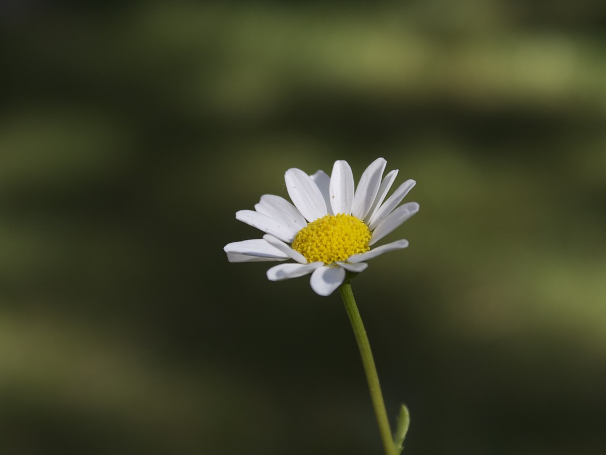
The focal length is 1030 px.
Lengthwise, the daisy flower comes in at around 1 inch.
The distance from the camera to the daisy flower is 6 inches.
